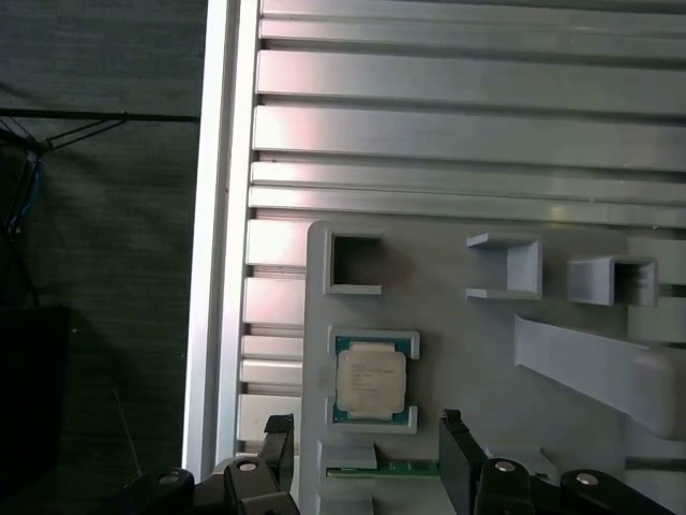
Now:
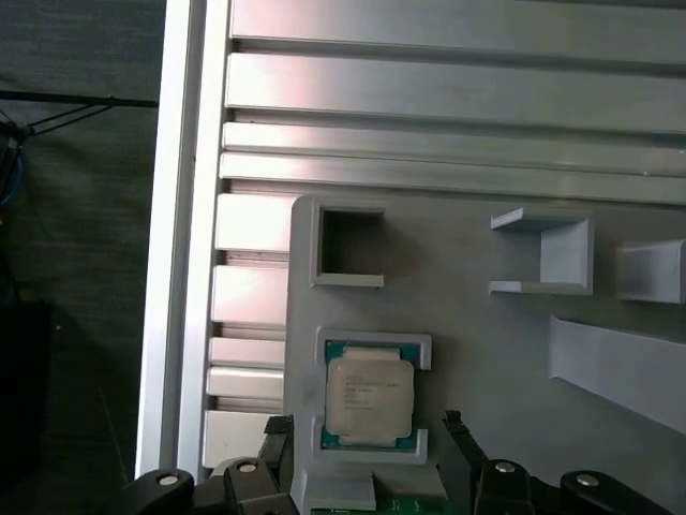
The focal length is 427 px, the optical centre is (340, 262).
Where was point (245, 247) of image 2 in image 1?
[270, 262]
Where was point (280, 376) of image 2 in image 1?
[299, 365]
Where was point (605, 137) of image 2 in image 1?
[559, 171]
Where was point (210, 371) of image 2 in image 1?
[243, 363]
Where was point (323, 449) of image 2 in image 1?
[334, 422]
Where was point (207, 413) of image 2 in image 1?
[240, 397]
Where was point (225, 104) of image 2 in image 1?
[252, 147]
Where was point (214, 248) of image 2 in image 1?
[245, 263]
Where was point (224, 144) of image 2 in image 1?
[252, 179]
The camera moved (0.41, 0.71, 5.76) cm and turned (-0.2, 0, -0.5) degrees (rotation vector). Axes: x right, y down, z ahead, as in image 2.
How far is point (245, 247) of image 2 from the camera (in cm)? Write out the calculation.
In image 1: (270, 262)
Lens distortion: small
With the camera's turn undone = (270, 262) rotated by (0.2, 0, 0.5) degrees = (270, 260)
Parallax in x = 270 − 245 = 25 px
Pixels from centre = 270 − 340 = -70 px
Depth = (focal length × move right − pixels from centre × move ahead) ÷ parallax = (427 × 0.41 − (-70) × 5.76) ÷ 25 = (175.07 − (-403.2)) ÷ 25 = 578.27 ÷ 25 = 23.1 cm
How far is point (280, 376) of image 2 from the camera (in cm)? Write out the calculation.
In image 1: (299, 365)
Lens distortion: small
With the camera's turn undone = (299, 365) rotated by (0.2, 0, 0.5) degrees = (298, 363)
Parallax in x = 298 − 280 = 18 px
Pixels from centre = 298 − 340 = -42 px
Depth = (focal length × move right − pixels from centre × move ahead) ÷ parallax = (427 × 0.41 − (-42) × 5.76) ÷ 18 = (175.07 − (-241.92)) ÷ 18 = 416.99 ÷ 18 = 23.2 cm
